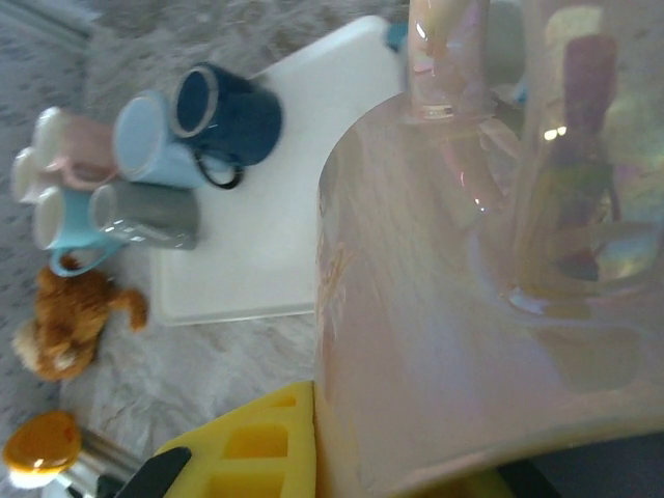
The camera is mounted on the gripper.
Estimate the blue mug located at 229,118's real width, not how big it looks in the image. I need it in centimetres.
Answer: 11.1 centimetres
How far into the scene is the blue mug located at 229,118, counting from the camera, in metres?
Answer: 0.389 metres
